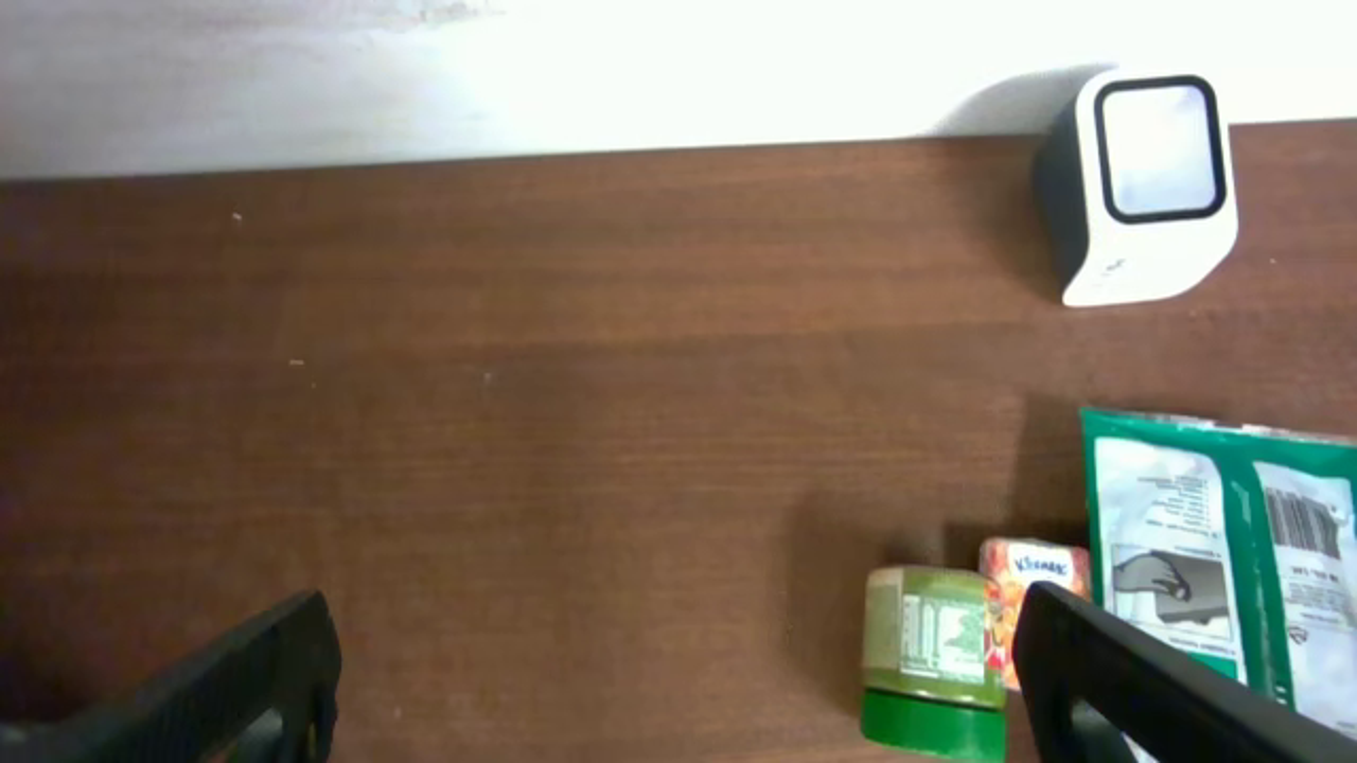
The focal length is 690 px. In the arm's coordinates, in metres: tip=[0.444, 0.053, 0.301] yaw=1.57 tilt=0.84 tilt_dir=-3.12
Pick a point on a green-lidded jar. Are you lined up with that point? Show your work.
Green-lidded jar: at (936, 696)
Where the gripper would land if lowered vertically: (690, 650)
Offset right in the picture ~ 0.113 m
Offset up in the picture ~ -0.019 m
Picture right, in the arm's axes = (cos(yaw), sin(yaw)) = (cos(1.57), sin(1.57)) = (0.001, 1.000)
Picture up, in the arm's axes = (-sin(yaw), cos(yaw)) = (-1.000, 0.001)
Move = offset right * picture right + offset up * picture up = 0.113 * (0.001, 1.000) + (-0.019) * (-1.000, 0.001) = (0.019, 0.113) m
Target = tip + move = (0.444, 0.053) + (0.019, 0.113) = (0.463, 0.166) m
Distance to move = sqrt(0.019**2 + 0.113**2) = 0.115 m
Lined up (within 0.02 m)? 0.115 >= 0.02, so no
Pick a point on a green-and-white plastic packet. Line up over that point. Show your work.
Green-and-white plastic packet: at (1222, 547)
Where the gripper would land if lowered vertically: (690, 650)
Offset right in the picture ~ 0.273 m
Offset up in the picture ~ 0.050 m
Picture right, in the arm's axes = (cos(yaw), sin(yaw)) = (cos(1.57), sin(1.57)) = (0.001, 1.000)
Picture up, in the arm's axes = (-sin(yaw), cos(yaw)) = (-1.000, 0.001)
Move = offset right * picture right + offset up * picture up = 0.273 * (0.001, 1.000) + 0.050 * (-1.000, 0.001) = (-0.050, 0.273) m
Target = tip + move = (0.444, 0.053) + (-0.050, 0.273) = (0.394, 0.326) m
Distance to move = sqrt((-0.050)**2 + 0.273**2) = 0.278 m
Lined up before moving (within 0.02 m)? 0.278 >= 0.02, so no
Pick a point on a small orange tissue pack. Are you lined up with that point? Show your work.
Small orange tissue pack: at (1020, 562)
Where the gripper would land if lowered vertically: (690, 650)
Offset right in the picture ~ 0.179 m
Offset up in the picture ~ 0.045 m
Picture right, in the arm's axes = (cos(yaw), sin(yaw)) = (cos(1.57), sin(1.57)) = (0.001, 1.000)
Picture up, in the arm's axes = (-sin(yaw), cos(yaw)) = (-1.000, 0.001)
Move = offset right * picture right + offset up * picture up = 0.179 * (0.001, 1.000) + 0.045 * (-1.000, 0.001) = (-0.045, 0.179) m
Target = tip + move = (0.444, 0.053) + (-0.045, 0.179) = (0.399, 0.232) m
Distance to move = sqrt((-0.045)**2 + 0.179**2) = 0.185 m
Lined up (within 0.02 m)? 0.185 >= 0.02, so no
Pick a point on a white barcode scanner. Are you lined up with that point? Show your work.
White barcode scanner: at (1133, 176)
Where the gripper would land if lowered vertically: (690, 650)
Offset right in the picture ~ 0.258 m
Offset up in the picture ~ 0.259 m
Picture right, in the arm's axes = (cos(yaw), sin(yaw)) = (cos(1.57), sin(1.57)) = (0.001, 1.000)
Picture up, in the arm's axes = (-sin(yaw), cos(yaw)) = (-1.000, 0.001)
Move = offset right * picture right + offset up * picture up = 0.258 * (0.001, 1.000) + 0.259 * (-1.000, 0.001) = (-0.259, 0.258) m
Target = tip + move = (0.444, 0.053) + (-0.259, 0.258) = (0.185, 0.311) m
Distance to move = sqrt((-0.259)**2 + 0.258**2) = 0.366 m
Lined up (within 0.02 m)? 0.366 >= 0.02, so no
